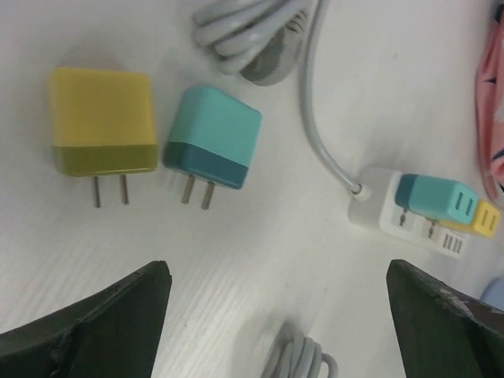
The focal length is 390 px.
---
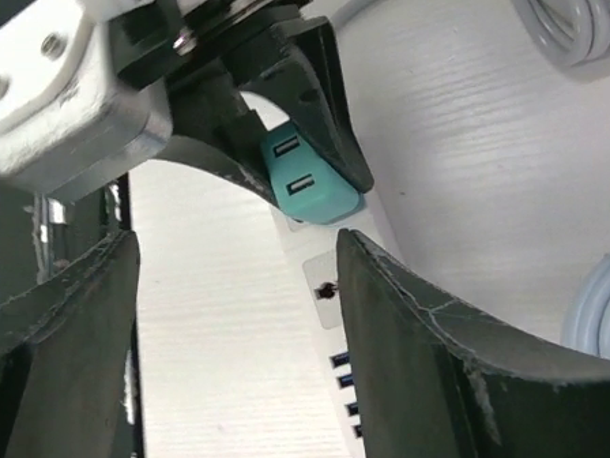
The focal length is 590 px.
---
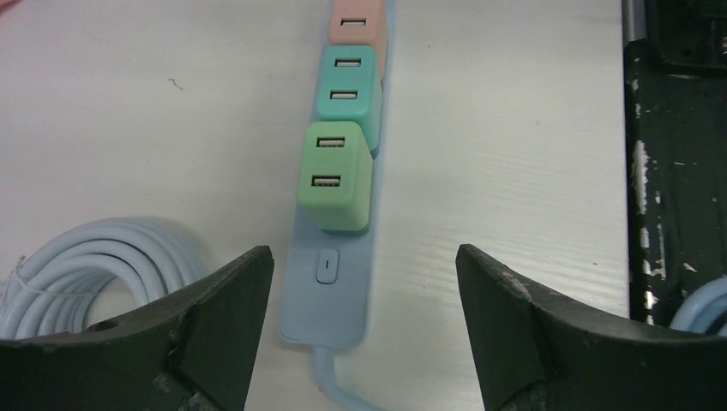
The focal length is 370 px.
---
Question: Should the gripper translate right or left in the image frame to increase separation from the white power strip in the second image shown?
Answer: left

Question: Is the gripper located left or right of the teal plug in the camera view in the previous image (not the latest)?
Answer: left

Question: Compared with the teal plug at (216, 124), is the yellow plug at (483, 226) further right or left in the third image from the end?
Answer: right

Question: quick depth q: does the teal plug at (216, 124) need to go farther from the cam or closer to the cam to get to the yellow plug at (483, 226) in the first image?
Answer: farther

